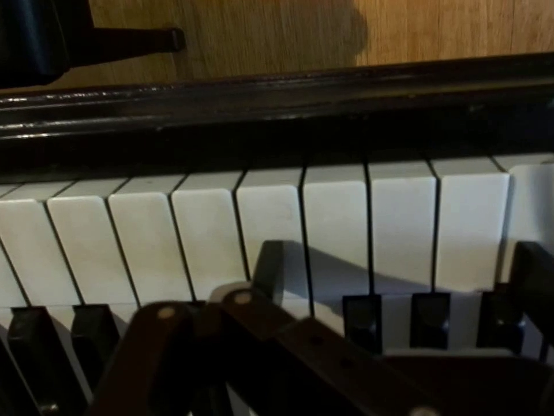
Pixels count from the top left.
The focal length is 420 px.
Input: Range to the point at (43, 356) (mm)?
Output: 186
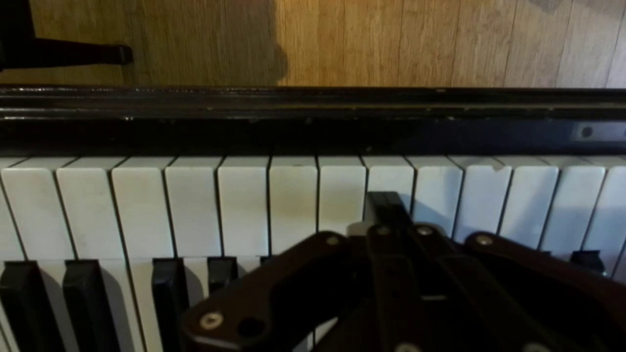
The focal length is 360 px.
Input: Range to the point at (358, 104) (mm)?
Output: 199
